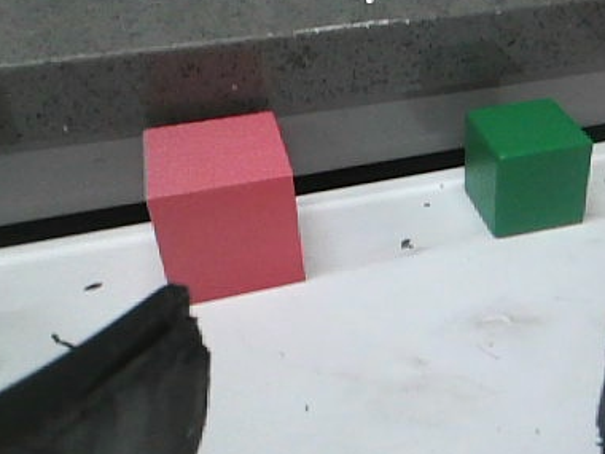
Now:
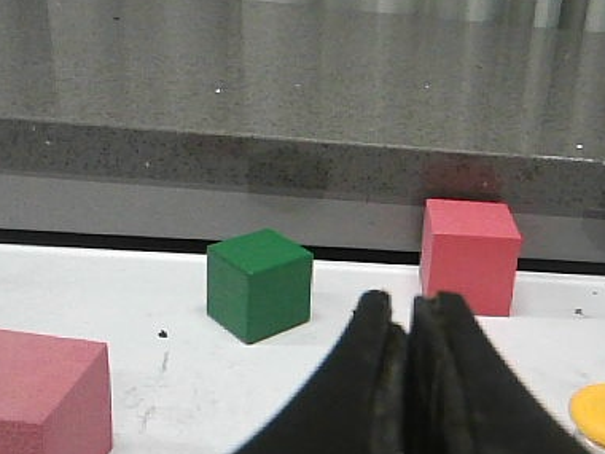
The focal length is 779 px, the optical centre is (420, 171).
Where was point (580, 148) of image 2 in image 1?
[370, 4]
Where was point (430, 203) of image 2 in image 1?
[149, 137]
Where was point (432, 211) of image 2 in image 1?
[151, 152]
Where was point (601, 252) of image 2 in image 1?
[430, 135]
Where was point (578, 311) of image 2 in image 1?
[406, 243]
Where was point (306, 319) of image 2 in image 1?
out of view
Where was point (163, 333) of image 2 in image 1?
out of view
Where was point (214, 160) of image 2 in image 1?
out of view
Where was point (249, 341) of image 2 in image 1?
out of view
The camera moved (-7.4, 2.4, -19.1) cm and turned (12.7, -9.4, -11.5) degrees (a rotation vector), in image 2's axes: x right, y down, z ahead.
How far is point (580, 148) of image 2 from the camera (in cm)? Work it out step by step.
Same point in image 1: (370, 4)
Lens distortion: small
Corrected for the turn = (370, 4) rotated by (-12.7, 9.4, 11.5) degrees = (514, 184)
Shift in x = 514 - 580 = -66 px
Pixels from centre = 514 - 420 = 94 px
Depth = (focal length · move right - pixels from centre · move ahead) / shift = (779 · (-7.4) - 94 · (-19.1)) / (-66) = (-5764.6 - (-1795.4)) / (-66) = -3969.2 / (-66) = 60.1 cm
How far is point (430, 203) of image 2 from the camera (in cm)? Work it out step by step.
Same point in image 1: (149, 137)
Lens distortion: small
Corrected for the turn = (149, 137) rotated by (-12.7, 9.4, 11.5) degrees = (278, 269)
Shift in x = 278 - 430 = -152 px
Pixels from centre = 278 - 420 = -142 px
Depth = (focal length · move right - pixels from centre · move ahead) / shift = (779 · (-7.4) - (-142) · (-19.1)) / (-152) = (-5764.6 - 2712.2) / (-152) = -8476.8 / (-152) = 55.8 cm
